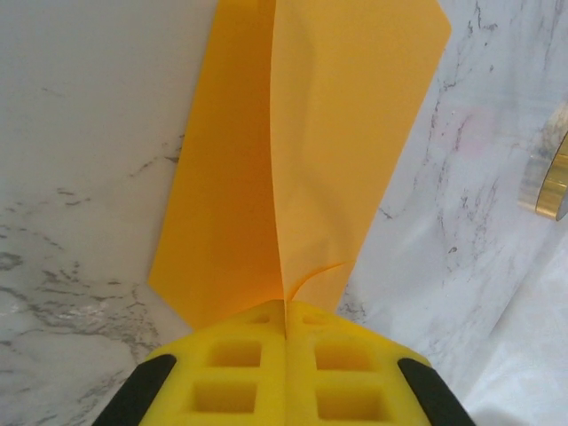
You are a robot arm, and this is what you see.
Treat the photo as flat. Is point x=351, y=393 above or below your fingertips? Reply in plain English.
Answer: Point x=351, y=393 appears below the fingertips in the photo.
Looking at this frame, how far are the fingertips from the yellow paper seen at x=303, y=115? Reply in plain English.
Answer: Right now, the yellow paper seen at x=303, y=115 is 5.7 centimeters from the gripper tips.
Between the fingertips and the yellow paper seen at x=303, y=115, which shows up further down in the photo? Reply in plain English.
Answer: In the photo, the fingertips appear further down.
